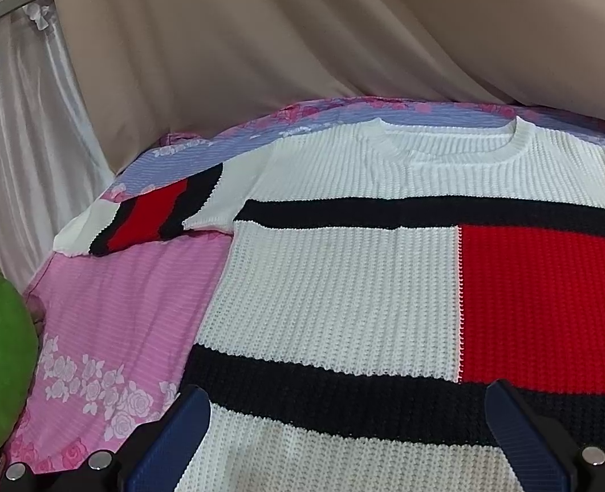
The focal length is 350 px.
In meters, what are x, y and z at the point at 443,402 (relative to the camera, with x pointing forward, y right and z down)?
(0.206, 0.094, 0.105)

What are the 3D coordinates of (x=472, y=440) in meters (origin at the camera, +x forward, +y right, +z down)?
(0.182, 0.108, 0.125)

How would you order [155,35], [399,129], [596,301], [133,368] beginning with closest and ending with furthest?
[596,301], [133,368], [399,129], [155,35]

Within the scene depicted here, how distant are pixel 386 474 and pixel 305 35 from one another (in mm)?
611

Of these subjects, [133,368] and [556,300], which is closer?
[556,300]

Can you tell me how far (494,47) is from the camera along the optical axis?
1.316ft

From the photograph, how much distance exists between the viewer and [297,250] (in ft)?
1.138

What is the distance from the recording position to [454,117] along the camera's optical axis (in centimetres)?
49.7

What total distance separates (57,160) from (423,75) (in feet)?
2.199

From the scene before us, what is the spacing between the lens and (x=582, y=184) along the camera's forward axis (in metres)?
0.312

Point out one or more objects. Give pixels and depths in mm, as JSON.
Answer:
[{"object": "pink flowered bedspread", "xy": [118, 312], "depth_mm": 361}, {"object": "small knitted sweater", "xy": [346, 301], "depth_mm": 288}]

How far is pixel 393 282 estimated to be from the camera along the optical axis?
29.1cm

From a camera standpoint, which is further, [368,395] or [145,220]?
[145,220]

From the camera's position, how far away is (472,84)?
1.615 ft

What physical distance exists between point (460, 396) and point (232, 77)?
0.623 meters

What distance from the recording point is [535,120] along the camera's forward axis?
0.454 m

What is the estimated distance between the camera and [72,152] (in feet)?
1.828

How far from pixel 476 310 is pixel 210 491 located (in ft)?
0.812
